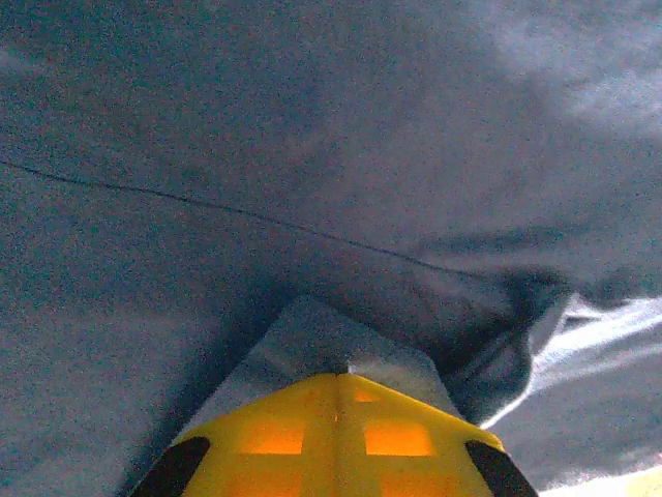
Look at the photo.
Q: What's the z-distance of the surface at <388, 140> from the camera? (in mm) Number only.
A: 103
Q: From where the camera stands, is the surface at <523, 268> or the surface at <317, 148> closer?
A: surface at <317, 148>
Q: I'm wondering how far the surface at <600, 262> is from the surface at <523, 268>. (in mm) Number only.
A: 33
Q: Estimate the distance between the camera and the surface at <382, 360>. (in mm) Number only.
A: 109
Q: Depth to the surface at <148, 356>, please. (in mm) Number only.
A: 113
